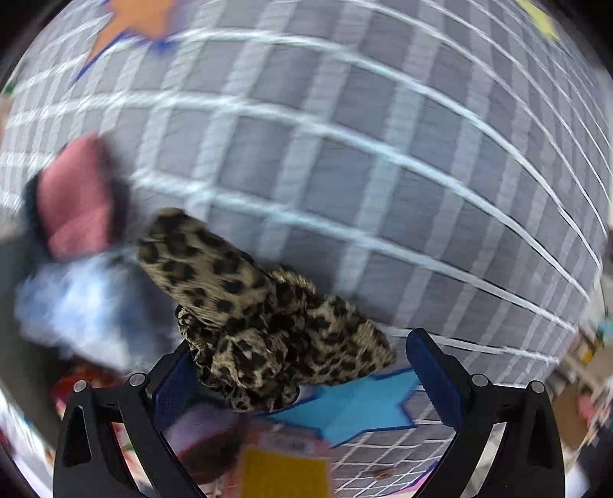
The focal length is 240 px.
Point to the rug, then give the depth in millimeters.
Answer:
[384,172], 91 millimeters

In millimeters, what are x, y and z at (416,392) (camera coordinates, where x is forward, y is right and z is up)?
(134, 75, -91)

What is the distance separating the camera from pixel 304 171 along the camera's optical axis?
90 millimetres

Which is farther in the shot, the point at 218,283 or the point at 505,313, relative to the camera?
the point at 505,313

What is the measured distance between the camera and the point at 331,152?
0.088 meters

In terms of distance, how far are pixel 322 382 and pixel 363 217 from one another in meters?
0.081

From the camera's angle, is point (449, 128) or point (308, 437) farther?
point (308, 437)

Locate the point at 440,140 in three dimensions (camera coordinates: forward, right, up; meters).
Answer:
(0.085, 0.059, 0.055)

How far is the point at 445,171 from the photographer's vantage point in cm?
8.9

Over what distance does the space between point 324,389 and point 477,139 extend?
162 mm

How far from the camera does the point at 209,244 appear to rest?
76 mm

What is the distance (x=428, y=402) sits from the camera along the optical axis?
0.451 feet

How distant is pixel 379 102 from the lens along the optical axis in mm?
80

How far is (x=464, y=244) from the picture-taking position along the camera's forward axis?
100 mm

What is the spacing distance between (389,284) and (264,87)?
0.104m

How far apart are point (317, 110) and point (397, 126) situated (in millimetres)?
35

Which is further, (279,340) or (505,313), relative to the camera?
(505,313)

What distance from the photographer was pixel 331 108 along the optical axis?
8.2 cm
